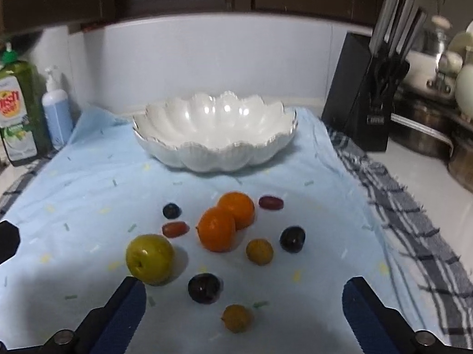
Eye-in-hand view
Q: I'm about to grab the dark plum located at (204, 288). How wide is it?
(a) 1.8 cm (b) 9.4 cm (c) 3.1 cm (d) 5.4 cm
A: (c)
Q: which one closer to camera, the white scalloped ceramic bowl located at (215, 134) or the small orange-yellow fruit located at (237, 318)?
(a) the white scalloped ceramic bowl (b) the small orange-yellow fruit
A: (b)
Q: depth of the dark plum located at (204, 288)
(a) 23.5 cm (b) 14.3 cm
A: (a)
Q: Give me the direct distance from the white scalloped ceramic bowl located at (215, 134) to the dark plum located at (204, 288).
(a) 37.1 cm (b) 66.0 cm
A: (a)
